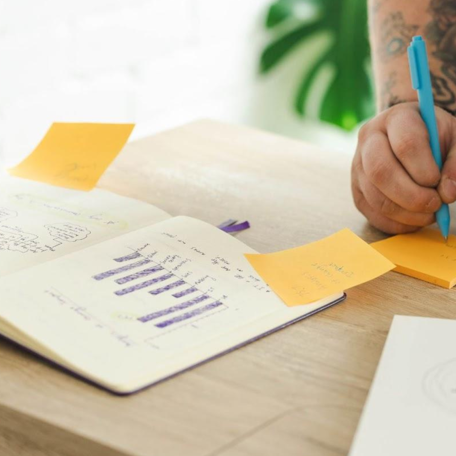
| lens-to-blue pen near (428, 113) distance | 97.8 cm |
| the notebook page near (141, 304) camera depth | 83.6 cm |
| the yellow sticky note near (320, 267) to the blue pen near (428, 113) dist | 15.0 cm |
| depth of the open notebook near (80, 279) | 85.6 cm |
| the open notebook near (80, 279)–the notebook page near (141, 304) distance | 4.5 cm |
